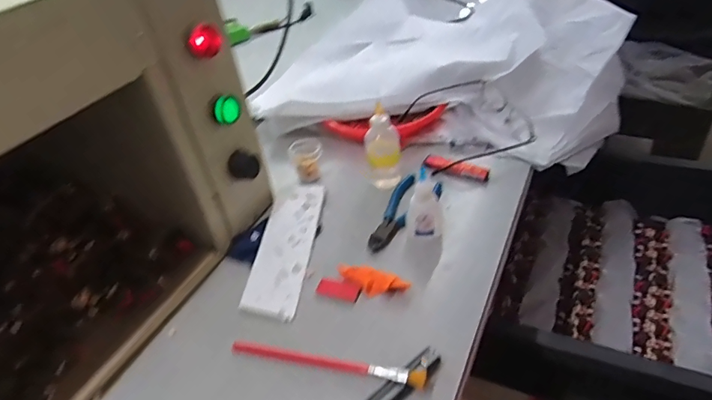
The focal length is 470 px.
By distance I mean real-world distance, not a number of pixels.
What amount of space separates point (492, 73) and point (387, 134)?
0.232m

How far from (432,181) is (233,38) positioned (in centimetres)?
67.2

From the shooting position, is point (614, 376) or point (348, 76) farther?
point (348, 76)

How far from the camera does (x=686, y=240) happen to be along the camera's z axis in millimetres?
736

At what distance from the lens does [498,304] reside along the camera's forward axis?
0.671 meters

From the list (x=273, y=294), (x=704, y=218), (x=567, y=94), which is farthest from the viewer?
(x=704, y=218)

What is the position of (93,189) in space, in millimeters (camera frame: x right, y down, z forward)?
(-289, -12, 521)

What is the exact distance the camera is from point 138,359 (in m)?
0.411

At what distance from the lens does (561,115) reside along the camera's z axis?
615mm

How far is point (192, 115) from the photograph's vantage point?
429 mm

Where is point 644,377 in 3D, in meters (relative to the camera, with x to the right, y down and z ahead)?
(0.292, 0.180, 0.479)

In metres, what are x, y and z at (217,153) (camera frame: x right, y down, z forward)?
(-0.136, -0.046, 0.465)

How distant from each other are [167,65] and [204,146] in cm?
8.3

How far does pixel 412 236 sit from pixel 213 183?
0.207m

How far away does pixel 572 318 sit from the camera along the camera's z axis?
0.648m

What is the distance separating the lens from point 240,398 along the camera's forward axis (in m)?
0.373

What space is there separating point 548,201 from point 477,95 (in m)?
0.294

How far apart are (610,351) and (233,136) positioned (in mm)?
448

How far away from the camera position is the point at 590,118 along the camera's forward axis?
0.731 metres

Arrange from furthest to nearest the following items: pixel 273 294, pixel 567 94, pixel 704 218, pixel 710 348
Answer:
1. pixel 704 218
2. pixel 567 94
3. pixel 710 348
4. pixel 273 294

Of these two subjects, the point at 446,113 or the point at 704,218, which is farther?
the point at 704,218

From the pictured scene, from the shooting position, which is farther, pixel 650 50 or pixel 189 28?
pixel 650 50

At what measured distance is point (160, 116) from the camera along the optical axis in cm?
39.9
